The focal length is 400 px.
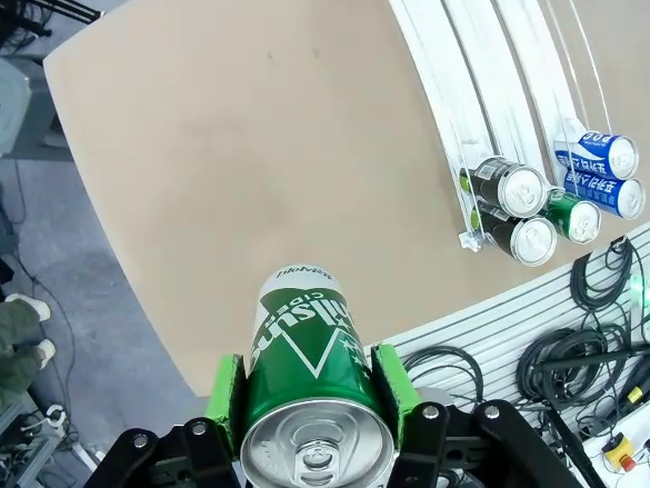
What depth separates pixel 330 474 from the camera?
0.397ft

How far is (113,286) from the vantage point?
1.496 m

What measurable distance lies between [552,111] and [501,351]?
49.8 centimetres

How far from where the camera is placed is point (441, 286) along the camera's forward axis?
0.559 meters

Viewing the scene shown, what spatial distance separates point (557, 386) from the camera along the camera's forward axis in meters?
0.763

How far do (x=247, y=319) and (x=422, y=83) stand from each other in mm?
406

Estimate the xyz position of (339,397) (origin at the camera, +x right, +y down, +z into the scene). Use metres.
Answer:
(0.005, 0.047, 0.117)

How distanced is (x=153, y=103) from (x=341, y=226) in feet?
0.996

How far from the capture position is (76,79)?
18.44 inches

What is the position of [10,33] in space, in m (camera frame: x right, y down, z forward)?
(-1.367, -0.928, 1.182)

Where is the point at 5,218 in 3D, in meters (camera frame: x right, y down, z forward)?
(-1.447, -0.122, 1.408)

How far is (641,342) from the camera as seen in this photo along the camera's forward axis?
0.754 metres

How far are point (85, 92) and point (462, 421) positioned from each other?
0.595m

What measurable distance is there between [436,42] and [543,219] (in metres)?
0.260

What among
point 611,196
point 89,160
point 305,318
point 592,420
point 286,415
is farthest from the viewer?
point 592,420

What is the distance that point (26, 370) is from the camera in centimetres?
137.3

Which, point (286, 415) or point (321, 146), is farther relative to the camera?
point (321, 146)

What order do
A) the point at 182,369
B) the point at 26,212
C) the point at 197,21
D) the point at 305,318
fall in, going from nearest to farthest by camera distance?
the point at 305,318 → the point at 197,21 → the point at 182,369 → the point at 26,212

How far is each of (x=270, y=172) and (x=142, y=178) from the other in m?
0.180

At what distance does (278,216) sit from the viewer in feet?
1.733

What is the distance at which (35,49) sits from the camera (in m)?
1.221

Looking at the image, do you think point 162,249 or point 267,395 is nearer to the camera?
point 267,395
